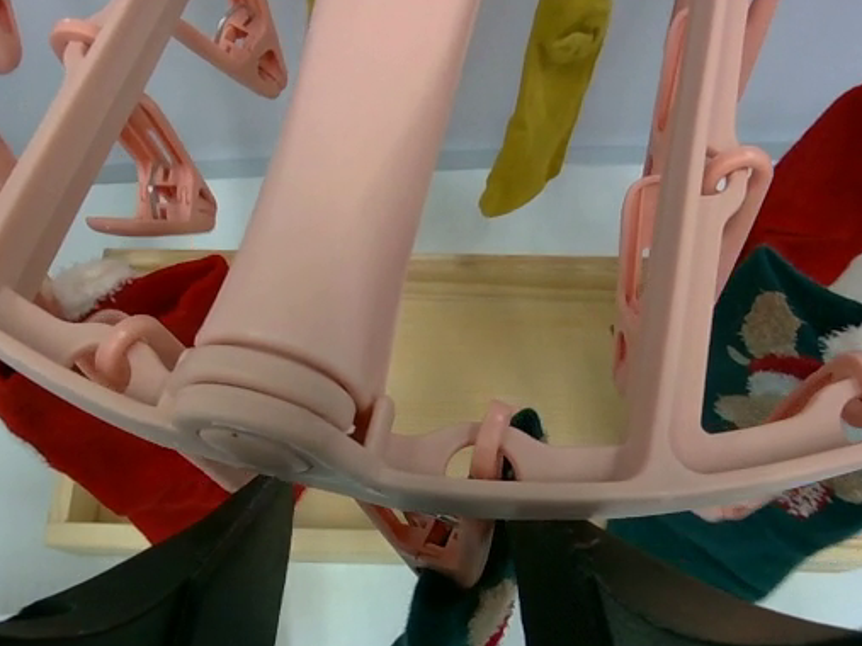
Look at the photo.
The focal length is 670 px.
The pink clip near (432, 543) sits 5.4 inches from the camera.
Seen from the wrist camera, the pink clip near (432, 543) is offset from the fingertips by 0.3 inches right.
